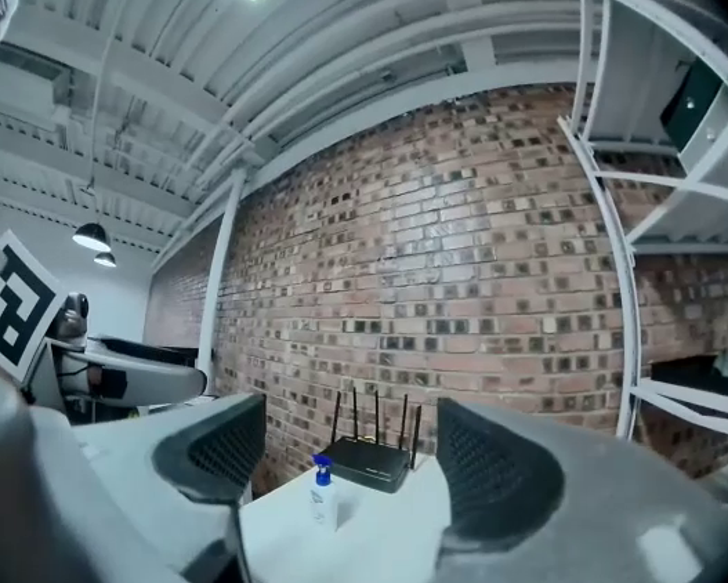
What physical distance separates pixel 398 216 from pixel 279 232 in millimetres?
782

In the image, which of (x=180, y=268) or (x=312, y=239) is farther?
(x=180, y=268)

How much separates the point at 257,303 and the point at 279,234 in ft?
1.498

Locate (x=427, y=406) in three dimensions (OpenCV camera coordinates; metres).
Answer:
(0.218, 0.388, 0.643)

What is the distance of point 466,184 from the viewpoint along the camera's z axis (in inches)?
28.92

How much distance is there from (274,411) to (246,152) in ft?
6.598

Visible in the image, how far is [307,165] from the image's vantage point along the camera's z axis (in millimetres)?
1266

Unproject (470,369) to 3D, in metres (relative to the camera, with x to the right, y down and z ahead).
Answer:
(0.341, 0.247, 0.610)

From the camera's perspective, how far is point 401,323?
0.753 m

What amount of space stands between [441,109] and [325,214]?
2.731ft

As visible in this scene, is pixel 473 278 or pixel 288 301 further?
pixel 288 301

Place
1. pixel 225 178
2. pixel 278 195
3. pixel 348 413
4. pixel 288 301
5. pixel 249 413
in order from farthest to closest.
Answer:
pixel 225 178
pixel 278 195
pixel 288 301
pixel 348 413
pixel 249 413

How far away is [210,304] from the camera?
123.8 cm

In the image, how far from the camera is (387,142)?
0.968 metres

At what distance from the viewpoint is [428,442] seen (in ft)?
1.994

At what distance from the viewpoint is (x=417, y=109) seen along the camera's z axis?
92.3cm

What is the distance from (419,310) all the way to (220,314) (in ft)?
4.911

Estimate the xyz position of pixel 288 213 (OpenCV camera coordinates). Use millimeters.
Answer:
(-481, -502, 1239)

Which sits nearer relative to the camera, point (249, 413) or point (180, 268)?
point (249, 413)

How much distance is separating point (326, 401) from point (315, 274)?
592 mm

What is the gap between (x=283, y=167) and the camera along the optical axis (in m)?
1.406

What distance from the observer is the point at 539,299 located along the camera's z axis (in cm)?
55.1

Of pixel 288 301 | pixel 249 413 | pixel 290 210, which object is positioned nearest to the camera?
pixel 249 413
